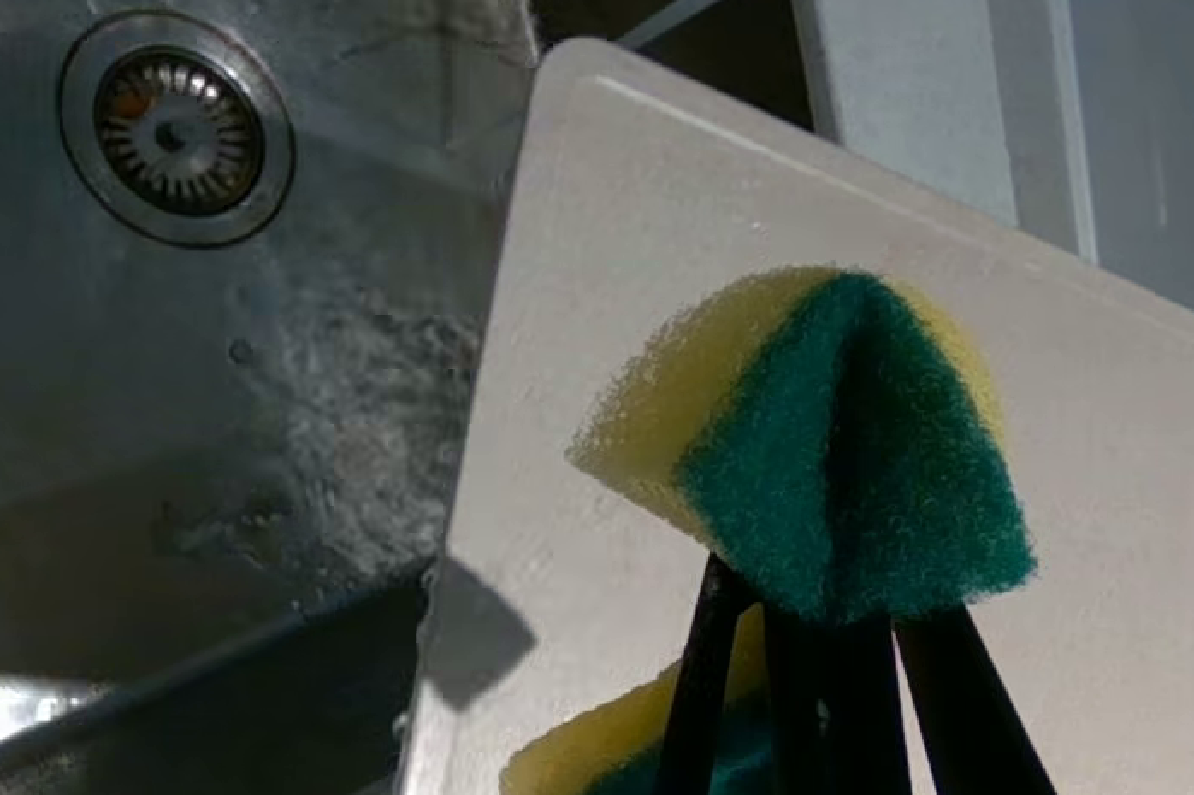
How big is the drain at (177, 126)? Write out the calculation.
Real size ≈ 11.5 cm
Edges: (177, 16), (177, 243)
Size in pixels = 243 − 16 = 227 px
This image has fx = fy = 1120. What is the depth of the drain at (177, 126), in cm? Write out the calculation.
Depth = focal length × real size ÷ size in pixels = 1120 × 11.5 ÷ 227 = 56.7 cm
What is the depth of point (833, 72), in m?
0.575
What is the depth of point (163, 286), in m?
0.568
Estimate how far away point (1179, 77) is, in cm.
62.5
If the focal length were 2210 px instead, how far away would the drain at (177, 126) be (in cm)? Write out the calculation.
Depth = focal length × real size ÷ size in pixels = 2210 × 11.5 ÷ 227 = 112.0 cm
